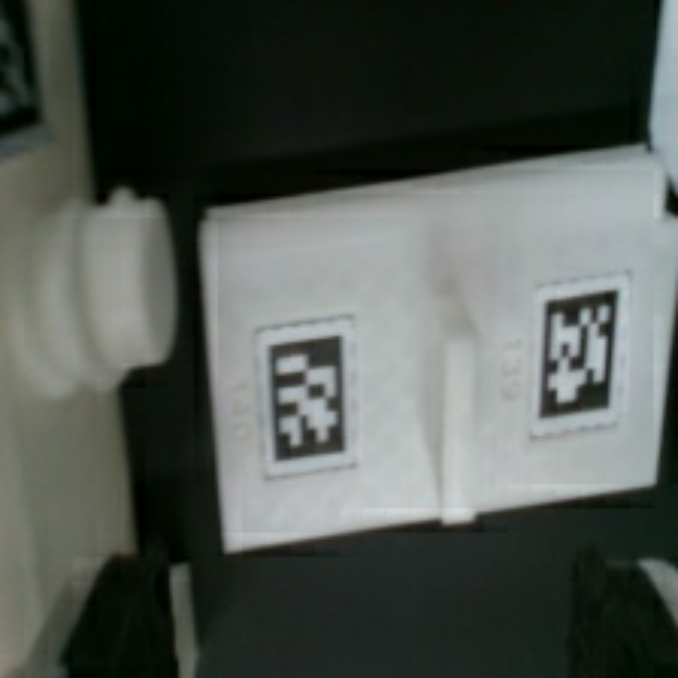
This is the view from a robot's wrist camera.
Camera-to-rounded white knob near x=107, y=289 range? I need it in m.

Close to 0.095 metres.

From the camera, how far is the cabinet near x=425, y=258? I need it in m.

0.125 metres, roughly.

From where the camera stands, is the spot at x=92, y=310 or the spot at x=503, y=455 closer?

That would be the spot at x=92, y=310.

